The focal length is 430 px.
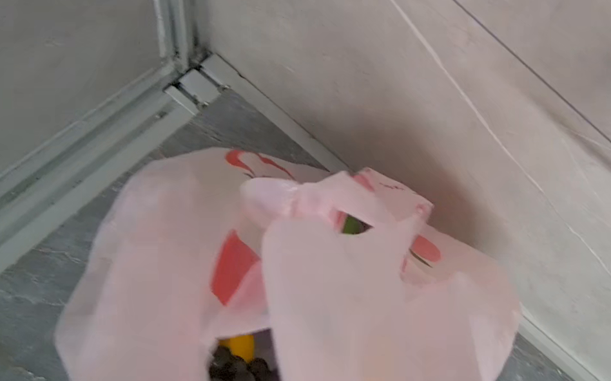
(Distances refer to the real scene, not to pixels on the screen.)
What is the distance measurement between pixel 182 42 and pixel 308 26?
0.151 m

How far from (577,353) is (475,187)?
0.226m

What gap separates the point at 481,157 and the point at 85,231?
341 millimetres

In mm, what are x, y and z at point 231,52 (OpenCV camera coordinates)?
(-74, -139, 506)

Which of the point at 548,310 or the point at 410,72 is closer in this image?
the point at 410,72

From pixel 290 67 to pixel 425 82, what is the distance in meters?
0.157

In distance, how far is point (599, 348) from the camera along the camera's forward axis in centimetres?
39.9

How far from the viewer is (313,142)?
1.587 feet

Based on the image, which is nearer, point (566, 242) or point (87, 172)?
point (566, 242)

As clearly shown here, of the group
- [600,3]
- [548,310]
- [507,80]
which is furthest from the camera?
[548,310]

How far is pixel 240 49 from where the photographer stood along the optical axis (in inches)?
19.49

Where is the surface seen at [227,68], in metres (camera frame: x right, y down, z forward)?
(-0.078, -0.123, 0.507)

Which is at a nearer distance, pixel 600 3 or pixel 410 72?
pixel 600 3

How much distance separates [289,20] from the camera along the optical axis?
42.0 centimetres

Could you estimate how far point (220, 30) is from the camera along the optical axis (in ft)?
1.627

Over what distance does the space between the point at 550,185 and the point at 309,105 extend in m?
0.261

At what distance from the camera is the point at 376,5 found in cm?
34.2

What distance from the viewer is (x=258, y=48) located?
47.4cm

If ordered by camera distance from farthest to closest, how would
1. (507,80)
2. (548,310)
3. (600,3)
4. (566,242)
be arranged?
(548,310) → (566,242) → (507,80) → (600,3)

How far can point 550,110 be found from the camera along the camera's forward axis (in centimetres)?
28.4

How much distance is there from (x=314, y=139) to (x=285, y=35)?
0.103 meters

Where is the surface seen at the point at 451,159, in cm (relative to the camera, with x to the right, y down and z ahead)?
(13.6, -2.8, 38.6)

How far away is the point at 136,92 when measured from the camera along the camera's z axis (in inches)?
19.09
